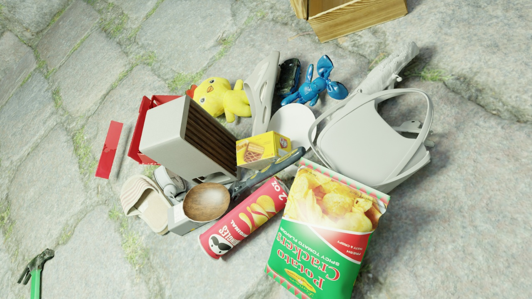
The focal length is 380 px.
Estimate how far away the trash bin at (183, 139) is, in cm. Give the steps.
Edges: (145, 114), (240, 174)
Real span parallel to the image plane ≈ 26.8 cm
Span in pixels = √((240 - 145)² + (174 - 114)²) = 112 px
Distance = focal length · real span / span in pixels = 380 · 26.8 / 112 = 90.9 cm
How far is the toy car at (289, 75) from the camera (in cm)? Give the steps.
Edges: (291, 58), (285, 97)
Real span parallel to the image plane ≈ 10.3 cm
Span in pixels = √((291 - 285)² + (97 - 58)²) = 39 px
Distance = focal length · real span / span in pixels = 380 · 10.3 / 39 = 100.4 cm
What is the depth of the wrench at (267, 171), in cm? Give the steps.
Edges: (230, 193), (304, 147)
Real span parallel to the image plane ≈ 19.5 cm
Span in pixels = √((304 - 230)² + (193 - 147)²) = 87 px
Distance = focal length · real span / span in pixels = 380 · 19.5 / 87 = 85.2 cm
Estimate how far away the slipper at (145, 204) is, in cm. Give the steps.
Edges: (121, 188), (167, 216)
Real span parallel to the image plane ≈ 14.9 cm
Span in pixels = √((167 - 121)² + (216 - 188)²) = 54 px
Distance = focal length · real span / span in pixels = 380 · 14.9 / 54 = 104.9 cm
